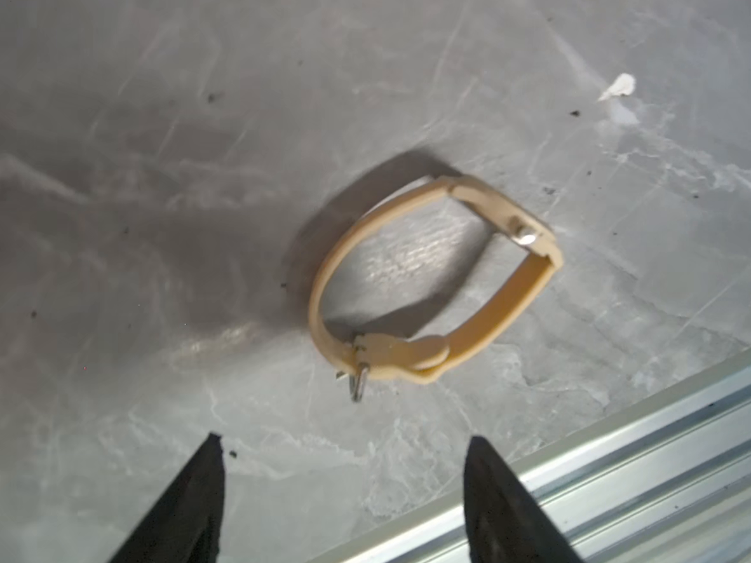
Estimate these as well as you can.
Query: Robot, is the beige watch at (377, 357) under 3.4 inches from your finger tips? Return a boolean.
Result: true
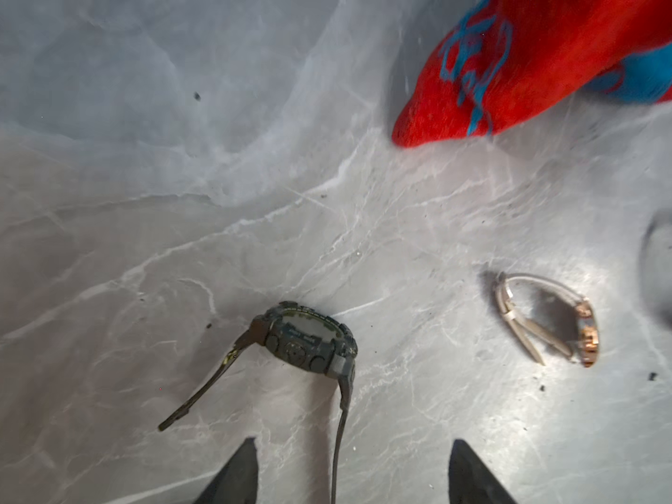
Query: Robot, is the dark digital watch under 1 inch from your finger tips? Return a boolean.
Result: false
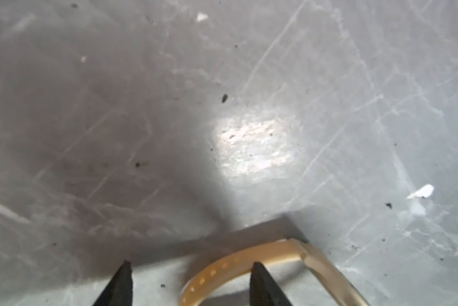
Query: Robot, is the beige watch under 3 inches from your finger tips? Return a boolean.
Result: true
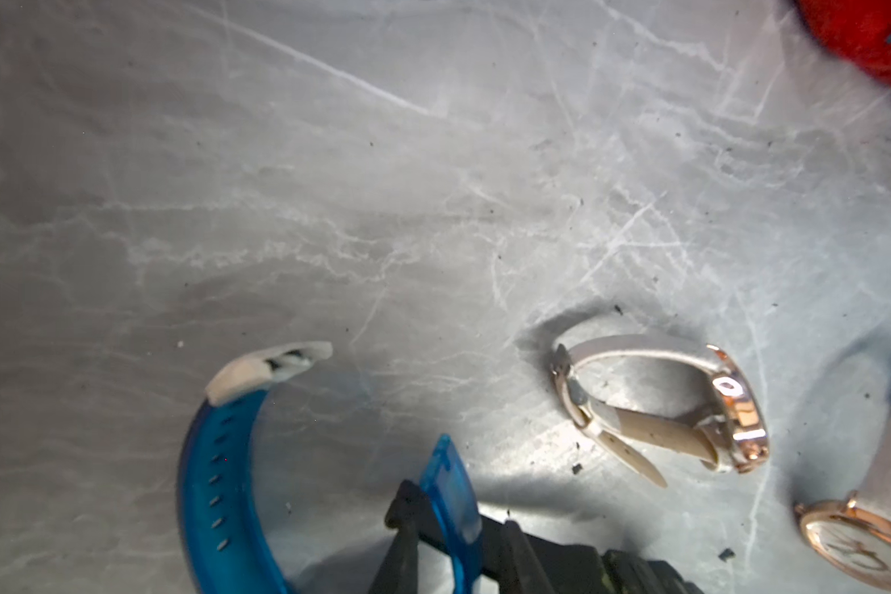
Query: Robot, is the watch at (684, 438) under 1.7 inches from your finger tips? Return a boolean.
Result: false
